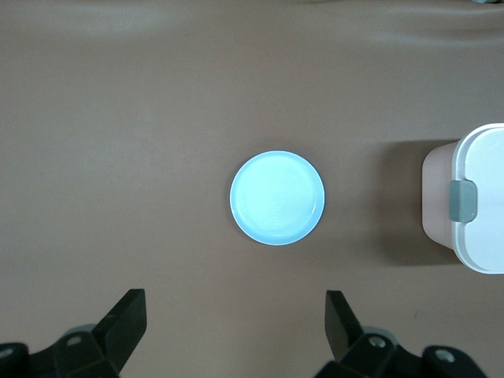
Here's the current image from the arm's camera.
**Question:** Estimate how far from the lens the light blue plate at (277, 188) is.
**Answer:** around 24.1 in

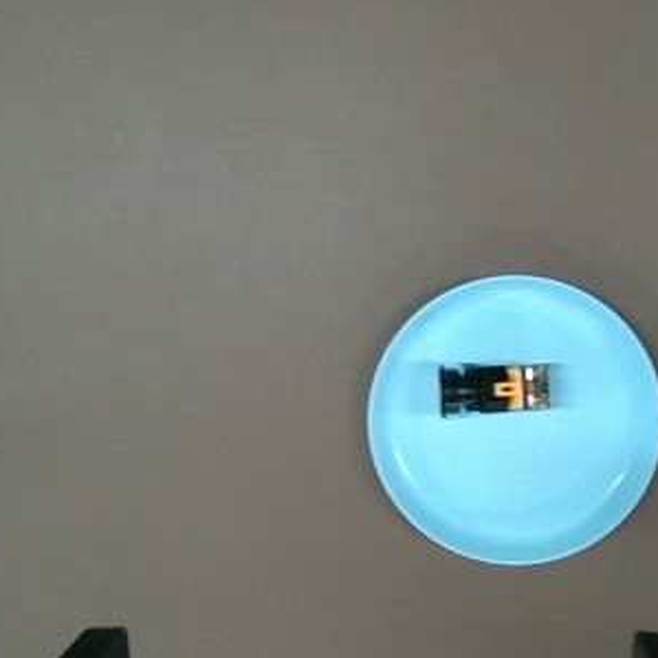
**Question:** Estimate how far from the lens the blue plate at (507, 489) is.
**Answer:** around 22.1 in

